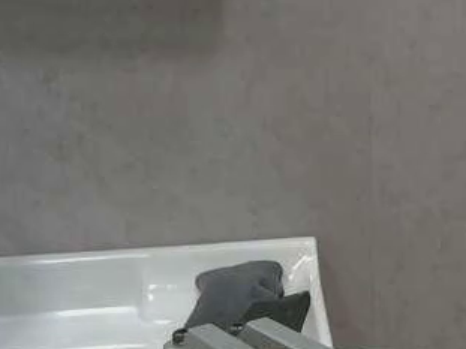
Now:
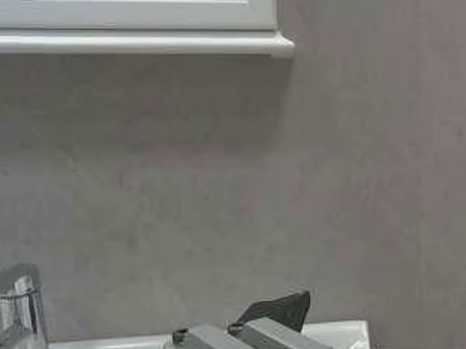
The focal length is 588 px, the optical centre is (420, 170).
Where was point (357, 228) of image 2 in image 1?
[305, 142]
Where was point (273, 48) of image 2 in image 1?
out of view
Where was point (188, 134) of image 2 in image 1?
[119, 36]
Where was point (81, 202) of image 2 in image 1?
[3, 108]
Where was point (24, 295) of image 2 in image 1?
out of view
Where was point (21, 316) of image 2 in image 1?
out of view
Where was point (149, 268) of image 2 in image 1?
[81, 181]
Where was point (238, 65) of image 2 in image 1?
out of view
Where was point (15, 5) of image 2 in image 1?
out of view
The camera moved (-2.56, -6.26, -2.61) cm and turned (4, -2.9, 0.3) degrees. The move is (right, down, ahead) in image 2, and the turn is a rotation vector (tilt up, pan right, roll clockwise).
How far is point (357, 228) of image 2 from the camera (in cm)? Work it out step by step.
In image 1: (305, 142)
Lens distortion: small
Corrected for the turn = (305, 142) rotated by (-4, 2.9, -0.3) degrees = (336, 184)
Parallax in y = 184 − 228 = -44 px
Pixels from centre = 184 − 170 = 14 px
Depth = (focal length × move down − pixels from centre × move ahead) ÷ parallax = (588 × (-6.26) − 14 × (-2.61)) ÷ (-44) = (-3680.88 − (-36.54)) ÷ (-44) = -3644.34 ÷ (-44) = 82.8 cm
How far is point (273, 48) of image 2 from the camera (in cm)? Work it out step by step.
In image 1: out of view, so can't triangulate
Estimated depth ≈ 65.1 cm
